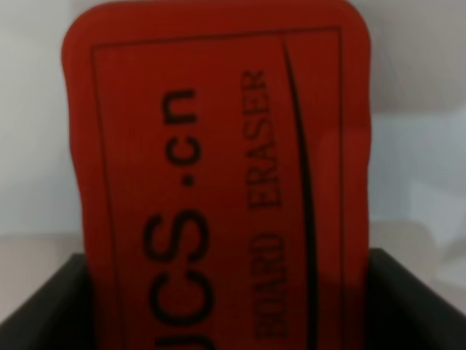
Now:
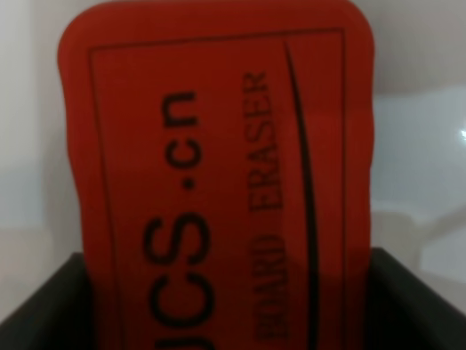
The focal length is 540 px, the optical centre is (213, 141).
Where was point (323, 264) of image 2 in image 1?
moved
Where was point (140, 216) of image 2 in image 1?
moved
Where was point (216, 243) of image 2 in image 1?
moved
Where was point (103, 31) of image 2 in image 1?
moved
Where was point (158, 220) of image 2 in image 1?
moved
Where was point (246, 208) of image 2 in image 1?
moved
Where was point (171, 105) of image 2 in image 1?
moved
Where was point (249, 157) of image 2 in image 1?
moved
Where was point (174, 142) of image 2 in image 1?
moved
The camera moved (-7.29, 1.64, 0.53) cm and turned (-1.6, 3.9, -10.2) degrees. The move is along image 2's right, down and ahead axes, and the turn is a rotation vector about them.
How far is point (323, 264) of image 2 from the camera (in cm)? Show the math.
Match in image 1: it moved, so can't triangulate
Depth by eye: about 9.6 cm
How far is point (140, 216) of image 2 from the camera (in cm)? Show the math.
Match in image 1: it moved, so can't triangulate
Depth by eye: about 9.3 cm
